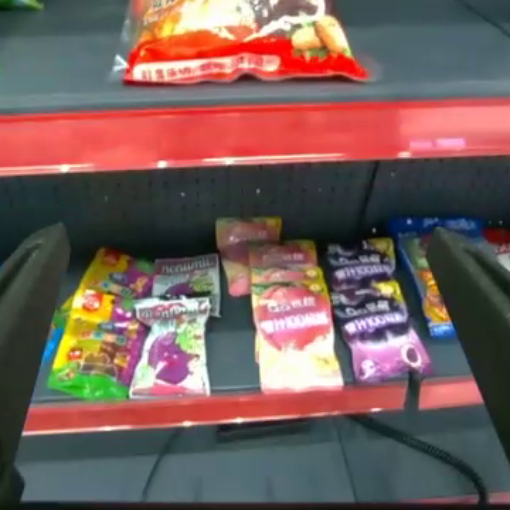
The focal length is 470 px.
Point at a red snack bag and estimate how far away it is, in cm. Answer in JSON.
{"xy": [203, 40], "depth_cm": 32.5}
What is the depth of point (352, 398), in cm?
63.1
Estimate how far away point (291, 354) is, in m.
0.639
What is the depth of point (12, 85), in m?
0.332
